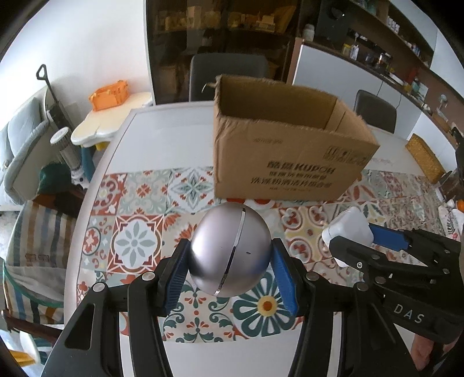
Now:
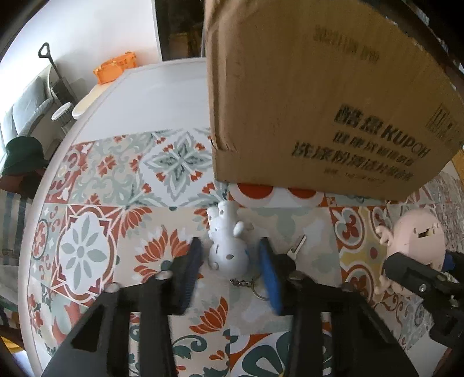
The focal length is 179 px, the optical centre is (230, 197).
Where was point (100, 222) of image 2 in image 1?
[147, 224]
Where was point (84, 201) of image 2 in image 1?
[131, 213]
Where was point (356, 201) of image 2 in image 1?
[297, 203]
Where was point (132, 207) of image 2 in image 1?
[169, 214]
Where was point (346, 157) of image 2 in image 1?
[279, 181]
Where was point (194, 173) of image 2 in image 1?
[202, 194]
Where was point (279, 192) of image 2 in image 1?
[248, 201]
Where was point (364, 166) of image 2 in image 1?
[292, 183]
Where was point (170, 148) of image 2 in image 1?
[185, 180]
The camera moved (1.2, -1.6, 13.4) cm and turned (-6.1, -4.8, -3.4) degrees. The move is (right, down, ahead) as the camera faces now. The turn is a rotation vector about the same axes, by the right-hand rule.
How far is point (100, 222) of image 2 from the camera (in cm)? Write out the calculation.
Same point in image 1: (147, 224)
Lens distortion: too large to triangulate
Depth ≈ 13.1 cm
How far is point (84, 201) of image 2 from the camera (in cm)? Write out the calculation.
Same point in image 1: (131, 213)
Lens distortion: too large to triangulate
Depth ≈ 14.0 cm
